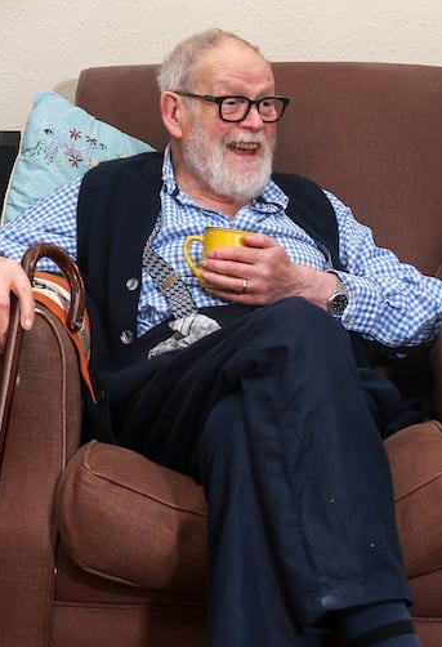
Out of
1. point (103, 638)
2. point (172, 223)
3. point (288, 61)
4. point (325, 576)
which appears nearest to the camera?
point (325, 576)

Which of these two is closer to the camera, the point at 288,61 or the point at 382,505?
the point at 382,505

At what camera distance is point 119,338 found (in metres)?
2.05

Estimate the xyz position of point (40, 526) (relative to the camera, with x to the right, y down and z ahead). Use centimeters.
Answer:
(-25, 28, 178)

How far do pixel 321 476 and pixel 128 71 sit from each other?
1.16 m

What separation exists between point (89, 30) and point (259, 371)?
1366 mm

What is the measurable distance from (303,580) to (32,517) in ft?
1.49

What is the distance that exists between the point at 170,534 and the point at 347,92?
1030 millimetres

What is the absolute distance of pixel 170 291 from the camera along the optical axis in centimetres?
207

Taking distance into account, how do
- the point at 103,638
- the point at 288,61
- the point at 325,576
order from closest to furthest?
the point at 325,576 → the point at 103,638 → the point at 288,61

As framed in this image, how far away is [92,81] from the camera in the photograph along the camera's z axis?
8.02ft

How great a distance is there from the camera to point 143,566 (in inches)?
67.6

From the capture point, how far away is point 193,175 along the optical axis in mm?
2186

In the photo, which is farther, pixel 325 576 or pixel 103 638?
pixel 103 638

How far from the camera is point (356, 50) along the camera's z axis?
2.78 m

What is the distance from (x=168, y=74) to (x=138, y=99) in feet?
0.67

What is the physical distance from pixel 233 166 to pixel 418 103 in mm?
455

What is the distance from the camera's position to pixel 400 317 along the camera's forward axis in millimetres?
2083

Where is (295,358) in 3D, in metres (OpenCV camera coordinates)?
(0.09, 0.04, 1.61)

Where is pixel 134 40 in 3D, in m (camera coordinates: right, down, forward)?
(-0.19, -0.63, 2.76)

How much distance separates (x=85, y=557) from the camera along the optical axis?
1736 millimetres

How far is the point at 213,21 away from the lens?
9.05ft

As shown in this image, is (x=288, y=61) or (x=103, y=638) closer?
(x=103, y=638)
